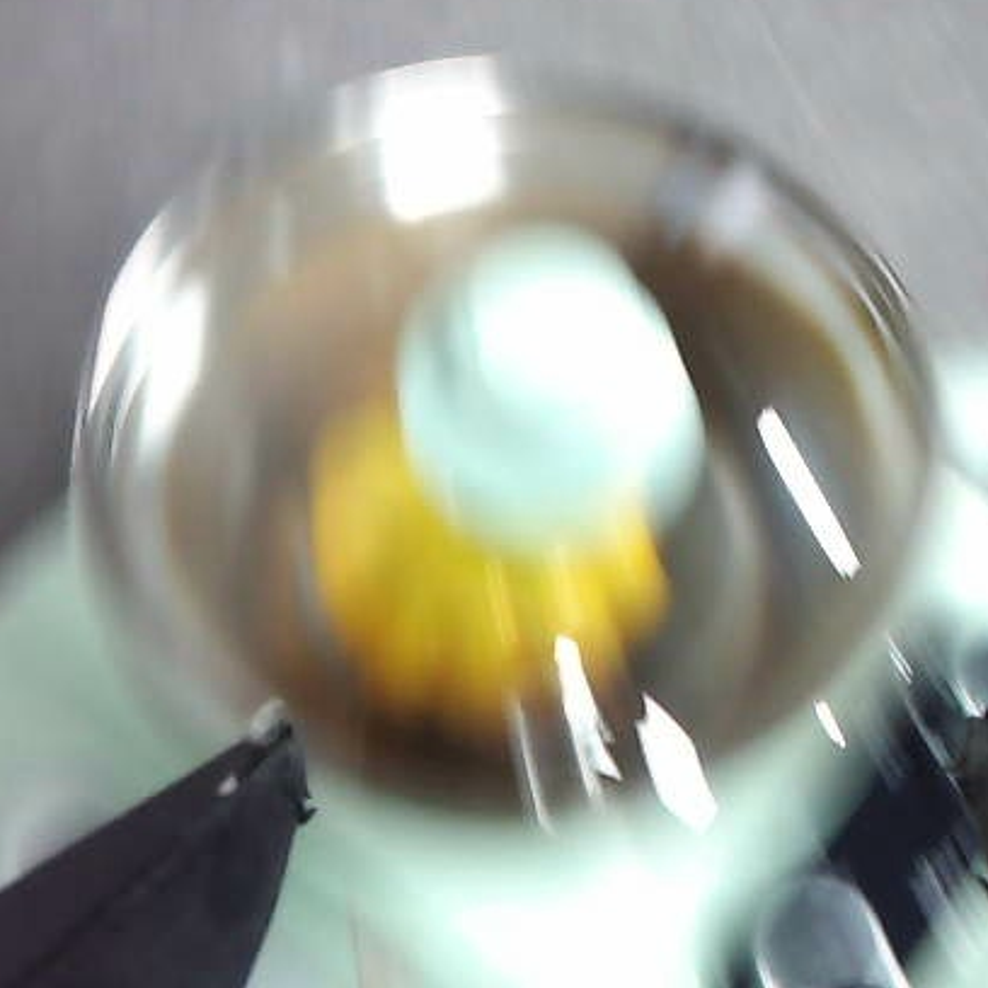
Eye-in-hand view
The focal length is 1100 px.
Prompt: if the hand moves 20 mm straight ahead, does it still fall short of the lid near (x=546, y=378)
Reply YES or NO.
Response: YES.

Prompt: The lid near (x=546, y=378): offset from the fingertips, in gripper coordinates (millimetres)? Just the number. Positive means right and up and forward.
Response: [-14, 29, 53]

